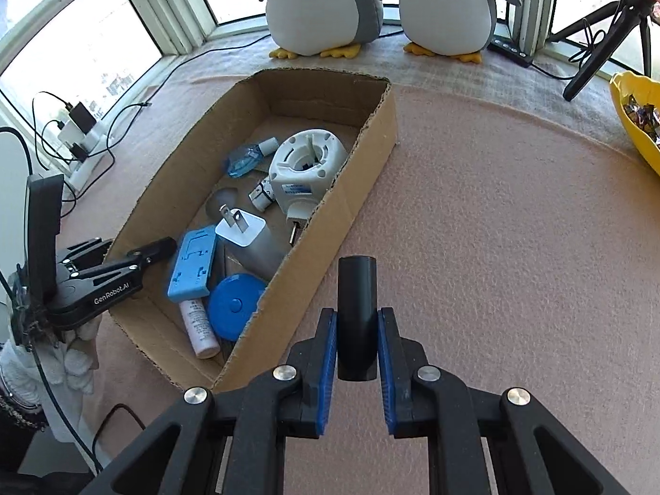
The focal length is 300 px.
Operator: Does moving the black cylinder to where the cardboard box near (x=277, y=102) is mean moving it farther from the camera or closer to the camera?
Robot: Farther.
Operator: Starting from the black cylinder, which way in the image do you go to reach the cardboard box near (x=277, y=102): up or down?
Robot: Up.
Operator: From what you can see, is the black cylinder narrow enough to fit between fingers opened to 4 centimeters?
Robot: Yes.
